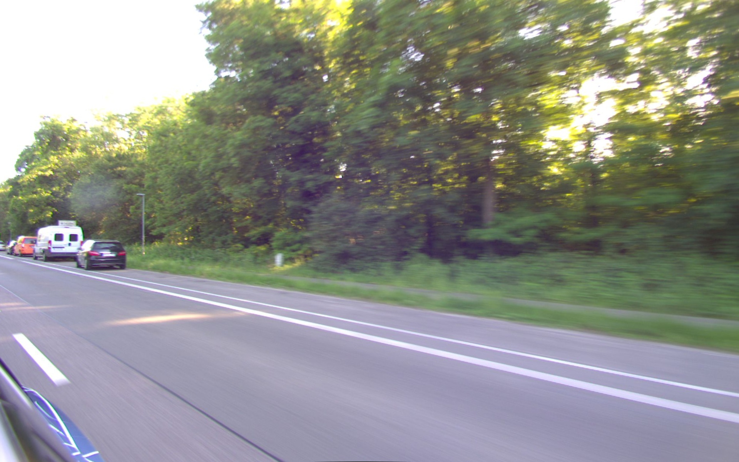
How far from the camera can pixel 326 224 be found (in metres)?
17.3

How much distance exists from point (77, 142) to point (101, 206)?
82.9ft

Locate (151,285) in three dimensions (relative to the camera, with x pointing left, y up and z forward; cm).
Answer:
(728, -185, 1315)

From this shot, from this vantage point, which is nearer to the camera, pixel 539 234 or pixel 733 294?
pixel 733 294

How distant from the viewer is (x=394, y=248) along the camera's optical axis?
1623 centimetres

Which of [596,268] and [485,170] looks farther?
[485,170]

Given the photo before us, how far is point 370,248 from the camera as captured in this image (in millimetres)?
16660

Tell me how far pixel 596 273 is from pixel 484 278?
3150mm

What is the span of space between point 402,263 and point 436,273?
316cm

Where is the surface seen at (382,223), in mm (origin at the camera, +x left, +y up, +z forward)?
(-798, 237, 15988)

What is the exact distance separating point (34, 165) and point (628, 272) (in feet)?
242

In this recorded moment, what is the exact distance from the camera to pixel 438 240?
18.9 metres

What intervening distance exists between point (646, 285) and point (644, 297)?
75cm

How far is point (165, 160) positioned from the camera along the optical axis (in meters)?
31.6

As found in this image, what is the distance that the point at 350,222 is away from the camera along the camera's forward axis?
57.6ft

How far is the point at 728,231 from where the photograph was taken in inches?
421

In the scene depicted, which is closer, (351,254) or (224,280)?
(224,280)

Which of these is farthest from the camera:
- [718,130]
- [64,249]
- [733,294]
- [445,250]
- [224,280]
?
[64,249]

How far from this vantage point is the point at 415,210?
15.9m

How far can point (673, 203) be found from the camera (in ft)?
35.0

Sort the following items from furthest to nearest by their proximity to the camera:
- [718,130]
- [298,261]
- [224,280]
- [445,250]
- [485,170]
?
[298,261] > [445,250] > [485,170] > [224,280] > [718,130]

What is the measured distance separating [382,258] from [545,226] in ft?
21.5

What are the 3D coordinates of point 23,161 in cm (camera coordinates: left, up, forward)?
(5658, 1094, 6387)
